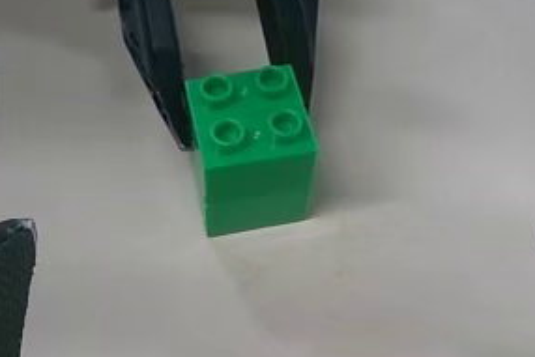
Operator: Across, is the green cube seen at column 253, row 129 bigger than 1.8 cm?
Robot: Yes.
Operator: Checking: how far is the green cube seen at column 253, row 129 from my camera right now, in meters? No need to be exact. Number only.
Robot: 0.19
